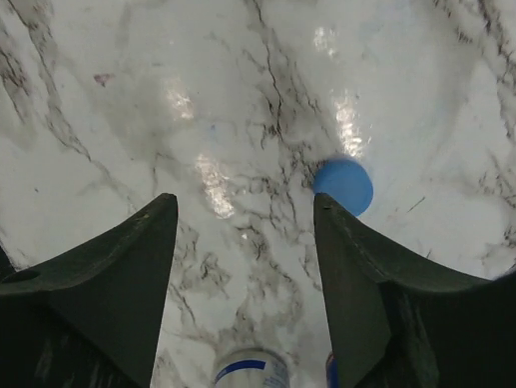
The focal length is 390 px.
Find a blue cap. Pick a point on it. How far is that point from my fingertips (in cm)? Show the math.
Where the fingertips would meet: at (244, 202), depth: about 14.9 cm
Blue cap: at (342, 178), depth: about 21.5 cm
Forward = object depth - fingertip depth = 21.5 - 14.9 = 6.6 cm
Right of the fingertips: about 5.1 cm
Down from the fingertips: about -0.4 cm
Straight-line distance = sqrt(forward^2 + right^2 + down^2) = sqrt(6.6^2 + 5.1^2 + (-0.4)^2) = 8.4 cm
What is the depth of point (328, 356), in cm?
27.3
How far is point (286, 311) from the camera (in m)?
0.260
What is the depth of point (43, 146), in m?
0.223
